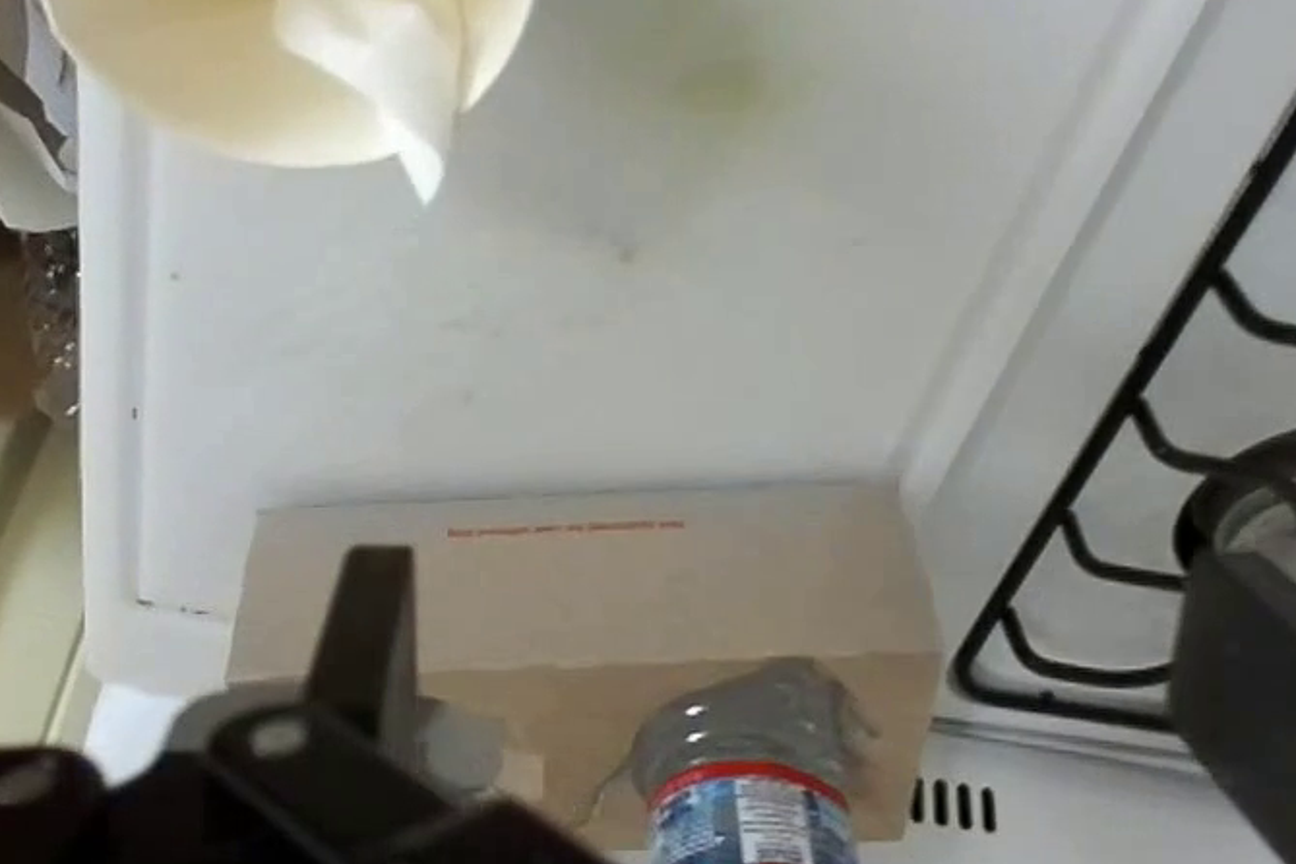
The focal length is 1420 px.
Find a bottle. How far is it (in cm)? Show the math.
Pixel: (739, 764)
Edge pixels: (649, 811), (850, 777)
Span in pixels = √((850 − 649)² + (811 − 777)²) = 204 px
Actual span ≈ 6.4 cm
Distance from the camera = focal length × actual span / span in pixels = 1420 × 6.4 / 204 = 44.5 cm
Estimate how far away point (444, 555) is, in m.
0.461
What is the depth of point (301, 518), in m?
0.482
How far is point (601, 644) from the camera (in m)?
0.434
